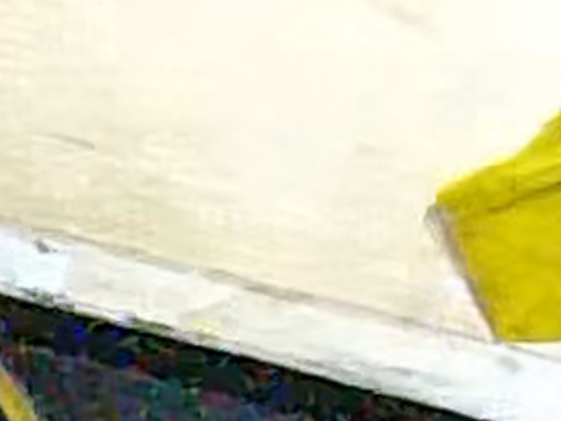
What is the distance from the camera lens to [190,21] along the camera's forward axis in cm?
41.2

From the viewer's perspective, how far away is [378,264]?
1.244 ft

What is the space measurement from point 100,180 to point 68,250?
0.067 feet

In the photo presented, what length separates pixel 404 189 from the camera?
386 mm

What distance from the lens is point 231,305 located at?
1.242ft

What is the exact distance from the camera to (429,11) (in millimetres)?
405

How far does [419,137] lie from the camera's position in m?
0.392

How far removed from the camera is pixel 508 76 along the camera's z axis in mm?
396

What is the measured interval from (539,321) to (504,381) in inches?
0.66

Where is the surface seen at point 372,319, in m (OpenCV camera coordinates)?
(0.023, 0.027, 0.373)

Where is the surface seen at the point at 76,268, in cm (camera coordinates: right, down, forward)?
(-5.1, 1.5, 38.7)

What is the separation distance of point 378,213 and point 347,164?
0.016 metres

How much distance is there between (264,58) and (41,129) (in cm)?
6.1

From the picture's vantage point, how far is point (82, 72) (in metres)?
0.410

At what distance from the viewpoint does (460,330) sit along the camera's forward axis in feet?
1.215

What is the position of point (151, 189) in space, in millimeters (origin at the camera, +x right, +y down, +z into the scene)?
(-33, -5, 394)

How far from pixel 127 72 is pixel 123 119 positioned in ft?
0.046

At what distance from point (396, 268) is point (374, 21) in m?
0.071
